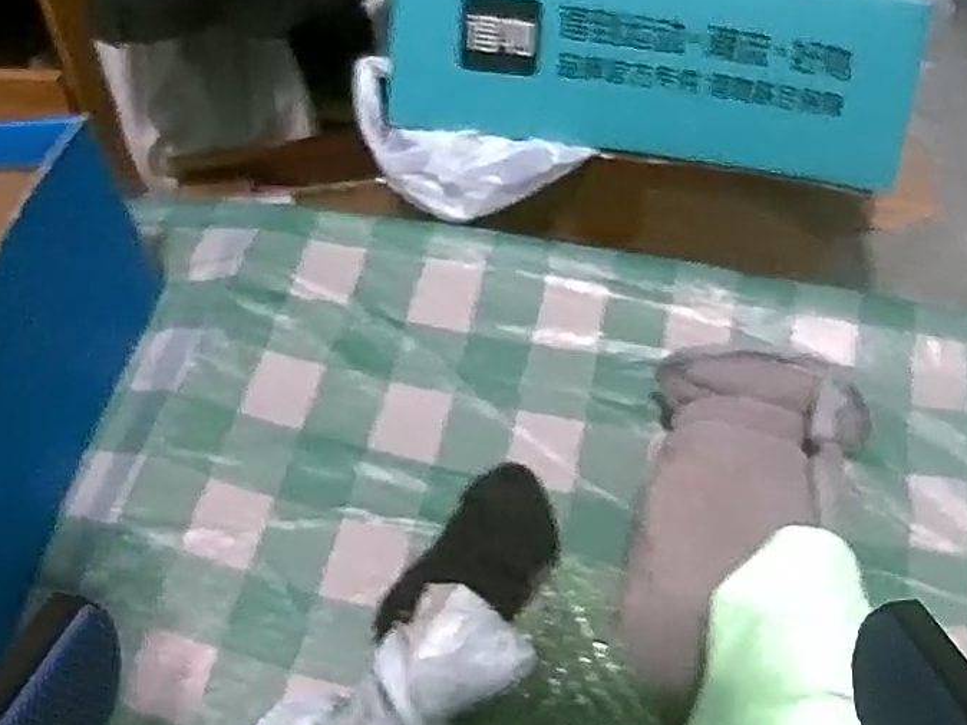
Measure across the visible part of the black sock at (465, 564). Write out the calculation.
Real size ≈ 4.1 cm
Endpoints: (433, 539), (523, 608)
Size in pixels = √((523 - 433)² + (608 - 539)²) = 113 px
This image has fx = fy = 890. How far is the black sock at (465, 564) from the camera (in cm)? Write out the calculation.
Depth = focal length · real size / size in pixels = 890 · 4.1 / 113 = 32.3 cm
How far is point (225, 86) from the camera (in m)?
0.859
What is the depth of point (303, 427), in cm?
38.3
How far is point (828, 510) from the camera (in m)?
0.312
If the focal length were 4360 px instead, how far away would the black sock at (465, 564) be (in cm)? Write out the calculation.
Depth = focal length · real size / size in pixels = 4360 · 4.1 / 113 = 158.2 cm
